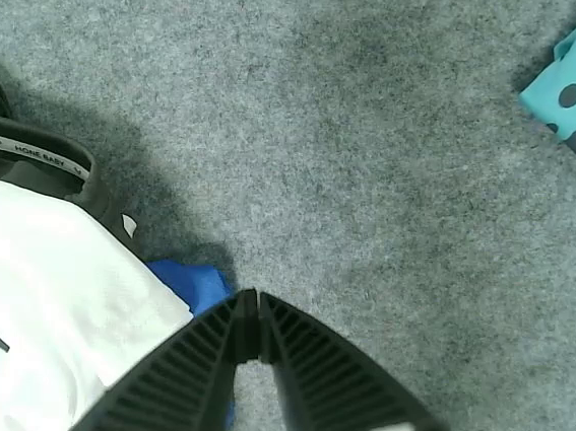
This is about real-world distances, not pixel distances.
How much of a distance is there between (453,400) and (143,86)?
245 mm

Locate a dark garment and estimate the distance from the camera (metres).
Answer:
(23, 155), 0.226 metres

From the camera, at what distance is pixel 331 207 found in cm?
25.1

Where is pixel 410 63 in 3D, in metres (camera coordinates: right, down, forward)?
(0.064, -0.080, 0.243)

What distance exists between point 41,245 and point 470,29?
0.748ft

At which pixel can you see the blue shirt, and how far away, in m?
[194, 281], 0.232 m

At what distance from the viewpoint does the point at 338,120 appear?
247mm

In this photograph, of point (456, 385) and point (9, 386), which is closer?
point (9, 386)

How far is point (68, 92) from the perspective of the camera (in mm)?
251

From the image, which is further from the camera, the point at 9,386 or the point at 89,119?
the point at 89,119

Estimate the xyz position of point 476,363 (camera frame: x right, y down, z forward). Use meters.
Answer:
(0.106, 0.083, 0.257)

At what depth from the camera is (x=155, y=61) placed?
0.815 ft

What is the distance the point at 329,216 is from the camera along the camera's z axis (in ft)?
0.83

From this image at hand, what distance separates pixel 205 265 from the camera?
10.12 inches

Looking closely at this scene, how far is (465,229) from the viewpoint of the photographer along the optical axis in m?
0.25

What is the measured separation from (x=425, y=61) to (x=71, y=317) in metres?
0.21

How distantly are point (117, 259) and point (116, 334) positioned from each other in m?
0.03

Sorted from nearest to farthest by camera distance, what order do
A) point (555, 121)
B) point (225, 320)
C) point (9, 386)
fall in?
point (225, 320), point (9, 386), point (555, 121)

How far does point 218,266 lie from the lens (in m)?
0.26

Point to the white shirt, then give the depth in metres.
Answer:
[43,274], 0.179 metres
